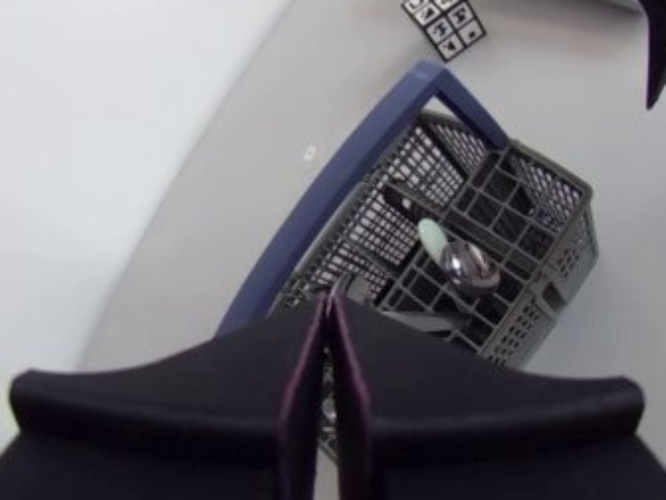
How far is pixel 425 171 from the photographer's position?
349 mm

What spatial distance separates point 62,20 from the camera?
1.653ft

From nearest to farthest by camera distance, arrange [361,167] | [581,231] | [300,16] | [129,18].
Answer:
[361,167]
[581,231]
[129,18]
[300,16]

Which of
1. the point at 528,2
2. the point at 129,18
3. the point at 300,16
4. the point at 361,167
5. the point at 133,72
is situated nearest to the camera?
the point at 361,167

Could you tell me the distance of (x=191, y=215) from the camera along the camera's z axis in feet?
2.170

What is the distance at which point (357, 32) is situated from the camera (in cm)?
56.6

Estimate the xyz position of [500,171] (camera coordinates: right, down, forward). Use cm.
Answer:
(10.1, -4.5, 25.4)

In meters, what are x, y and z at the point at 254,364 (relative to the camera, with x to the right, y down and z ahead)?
(-0.011, 0.017, 0.065)

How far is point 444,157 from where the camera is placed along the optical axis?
0.353 m

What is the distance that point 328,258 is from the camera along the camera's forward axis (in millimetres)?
331

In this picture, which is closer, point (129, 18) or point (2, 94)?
point (2, 94)

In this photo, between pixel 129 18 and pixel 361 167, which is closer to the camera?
pixel 361 167

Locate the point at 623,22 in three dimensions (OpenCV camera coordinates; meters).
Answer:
(0.292, -0.214, 0.335)

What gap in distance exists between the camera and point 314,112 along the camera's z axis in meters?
0.564

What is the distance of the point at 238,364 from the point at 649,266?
0.333 metres

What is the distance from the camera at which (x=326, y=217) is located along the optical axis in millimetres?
199

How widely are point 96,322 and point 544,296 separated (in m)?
0.761

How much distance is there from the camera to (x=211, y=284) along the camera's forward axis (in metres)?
0.576

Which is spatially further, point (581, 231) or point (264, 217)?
point (264, 217)

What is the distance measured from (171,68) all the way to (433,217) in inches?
21.70

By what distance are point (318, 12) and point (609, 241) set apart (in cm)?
55.9

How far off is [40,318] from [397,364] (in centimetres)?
81.2

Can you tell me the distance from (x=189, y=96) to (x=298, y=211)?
58.5 cm
